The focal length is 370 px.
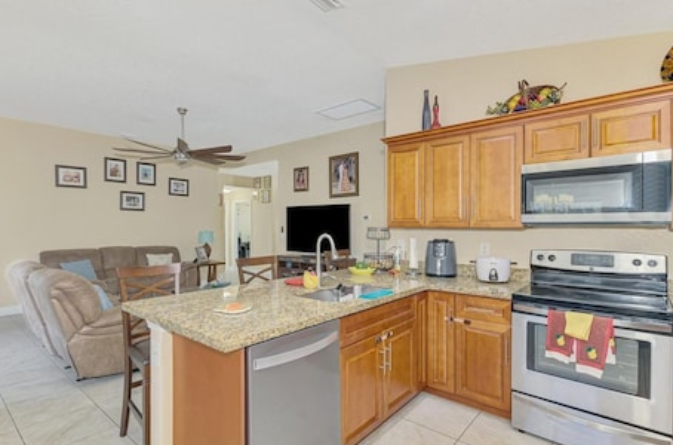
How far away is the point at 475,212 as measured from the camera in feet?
9.85

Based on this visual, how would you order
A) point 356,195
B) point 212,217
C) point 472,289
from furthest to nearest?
point 212,217
point 356,195
point 472,289

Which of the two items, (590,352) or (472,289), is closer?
(590,352)

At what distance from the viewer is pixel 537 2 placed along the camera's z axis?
2445 mm

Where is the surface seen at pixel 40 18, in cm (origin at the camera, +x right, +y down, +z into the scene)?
(-223, -153, 268)

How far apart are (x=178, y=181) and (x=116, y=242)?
1646 mm

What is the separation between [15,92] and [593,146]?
5.81m

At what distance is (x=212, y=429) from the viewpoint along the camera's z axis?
1579mm

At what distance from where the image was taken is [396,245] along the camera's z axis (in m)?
3.62

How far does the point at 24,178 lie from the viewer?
5.34 metres

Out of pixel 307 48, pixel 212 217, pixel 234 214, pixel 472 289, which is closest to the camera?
pixel 472 289

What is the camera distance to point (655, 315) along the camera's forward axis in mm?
1972

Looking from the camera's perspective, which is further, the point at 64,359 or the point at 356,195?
the point at 356,195

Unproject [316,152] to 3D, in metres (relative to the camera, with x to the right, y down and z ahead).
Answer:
(-0.37, -1.22, 6.44)

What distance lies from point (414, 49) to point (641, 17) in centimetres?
149

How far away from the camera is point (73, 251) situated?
5570mm

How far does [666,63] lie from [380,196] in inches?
134

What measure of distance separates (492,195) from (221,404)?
242 centimetres

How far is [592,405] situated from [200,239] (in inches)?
272

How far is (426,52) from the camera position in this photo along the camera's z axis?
10.7 feet

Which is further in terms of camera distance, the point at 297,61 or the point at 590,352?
the point at 297,61

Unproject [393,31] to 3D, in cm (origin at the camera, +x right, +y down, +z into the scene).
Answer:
(43, -148, 291)

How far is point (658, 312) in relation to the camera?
1975 millimetres
